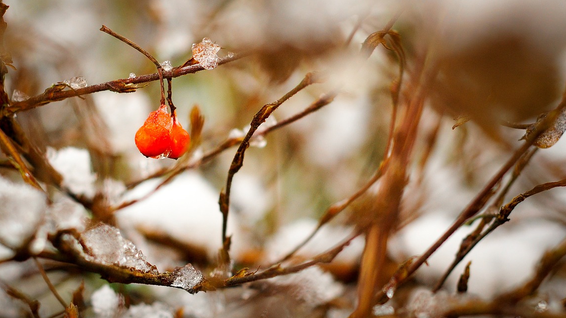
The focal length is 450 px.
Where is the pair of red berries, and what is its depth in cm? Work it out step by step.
Position in the image: (162, 136)
Edges: (140, 128), (188, 146)
Size in pixels = √((188 − 140)² + (146 − 128)²) = 51 px
Real size ≈ 1.0 cm
Distance from the camera = focal length × real size / size in pixels = 450 × 1.0 / 51 = 8.8 cm
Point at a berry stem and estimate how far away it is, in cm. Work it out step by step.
Position in the image: (152, 60)
Edges: (105, 25), (175, 119)
Size in pixels = √((175 − 105)² + (119 − 25)²) = 117 px
Real size ≈ 2.1 cm
Distance from the camera = focal length × real size / size in pixels = 450 × 2.1 / 117 = 8.1 cm
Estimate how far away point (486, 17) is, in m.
0.131
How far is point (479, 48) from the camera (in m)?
0.127
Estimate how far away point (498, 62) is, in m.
0.127
